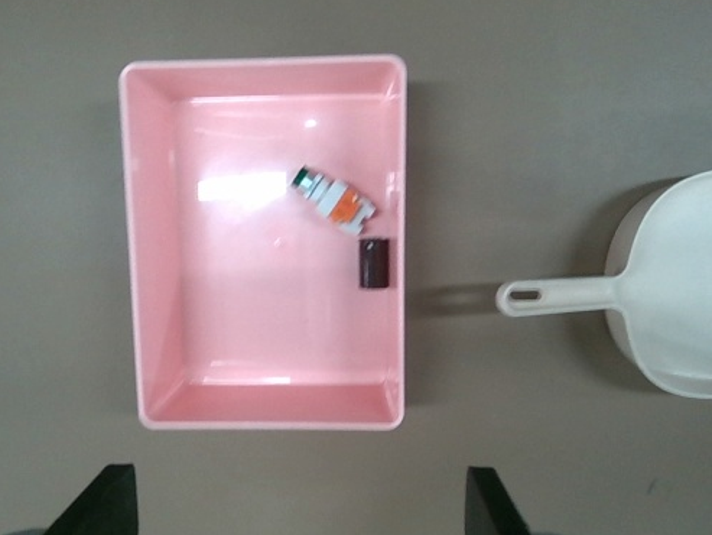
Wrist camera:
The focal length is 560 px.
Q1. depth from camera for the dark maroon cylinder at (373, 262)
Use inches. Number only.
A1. 21.9

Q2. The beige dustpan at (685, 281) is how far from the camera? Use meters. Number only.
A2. 0.582

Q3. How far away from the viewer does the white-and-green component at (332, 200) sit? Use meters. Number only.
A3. 0.564

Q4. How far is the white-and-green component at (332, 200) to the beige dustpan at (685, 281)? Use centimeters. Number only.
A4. 37.1

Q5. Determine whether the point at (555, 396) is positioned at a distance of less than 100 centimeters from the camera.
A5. yes

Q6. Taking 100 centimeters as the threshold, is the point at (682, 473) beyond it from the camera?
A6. no

